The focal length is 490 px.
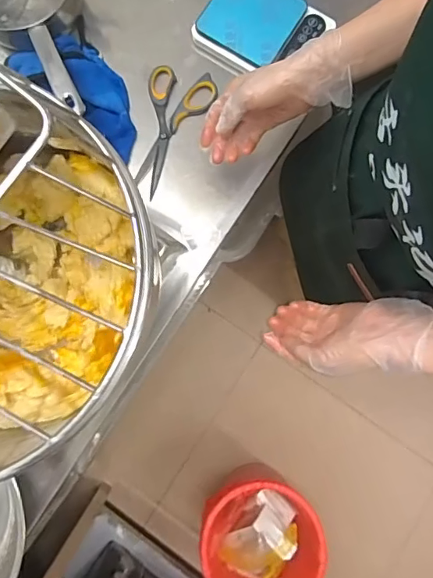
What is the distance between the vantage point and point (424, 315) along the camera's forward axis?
46.5 centimetres

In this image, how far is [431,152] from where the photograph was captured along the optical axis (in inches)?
12.15

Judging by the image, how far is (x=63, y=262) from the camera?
510 mm

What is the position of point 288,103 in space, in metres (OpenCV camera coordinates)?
(0.076, -0.197, 0.484)

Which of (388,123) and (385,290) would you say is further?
(385,290)

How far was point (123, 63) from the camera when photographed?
655 millimetres

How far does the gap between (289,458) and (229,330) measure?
38.3cm

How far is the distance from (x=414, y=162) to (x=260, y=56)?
39.4cm

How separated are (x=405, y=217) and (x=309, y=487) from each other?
126.5 cm

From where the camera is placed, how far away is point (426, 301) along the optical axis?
47.8cm

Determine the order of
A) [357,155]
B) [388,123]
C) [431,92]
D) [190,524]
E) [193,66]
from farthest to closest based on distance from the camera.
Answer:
[190,524] > [193,66] > [357,155] > [388,123] > [431,92]

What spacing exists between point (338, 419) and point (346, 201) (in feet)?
3.64

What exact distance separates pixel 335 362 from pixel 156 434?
99.4 centimetres

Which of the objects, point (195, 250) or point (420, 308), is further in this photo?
point (195, 250)

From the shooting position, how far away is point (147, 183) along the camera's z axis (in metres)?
0.66

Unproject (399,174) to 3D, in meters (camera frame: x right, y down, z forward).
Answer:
(0.137, -0.087, 0.353)

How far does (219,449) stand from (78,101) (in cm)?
110.6

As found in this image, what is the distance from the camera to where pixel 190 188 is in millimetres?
663

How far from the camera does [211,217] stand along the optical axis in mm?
660

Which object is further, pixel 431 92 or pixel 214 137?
pixel 214 137

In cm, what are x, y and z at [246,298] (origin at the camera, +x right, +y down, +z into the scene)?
(8.7, 1.5, 145.3)

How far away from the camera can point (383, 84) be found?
516mm

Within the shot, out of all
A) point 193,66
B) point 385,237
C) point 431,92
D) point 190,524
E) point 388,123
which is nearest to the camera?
point 431,92
